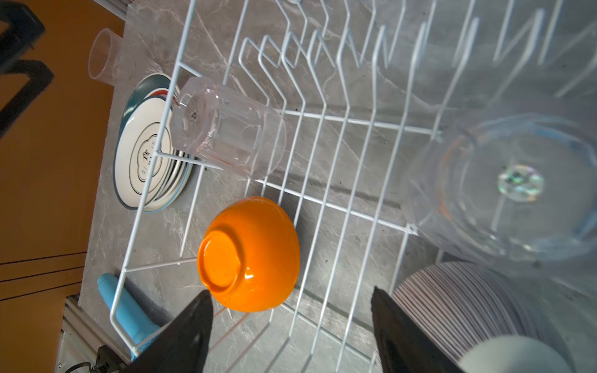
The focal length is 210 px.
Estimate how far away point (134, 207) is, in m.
0.330
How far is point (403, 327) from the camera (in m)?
0.069
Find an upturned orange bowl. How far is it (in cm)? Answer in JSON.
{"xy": [249, 255], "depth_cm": 18.5}
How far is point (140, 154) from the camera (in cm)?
37.1
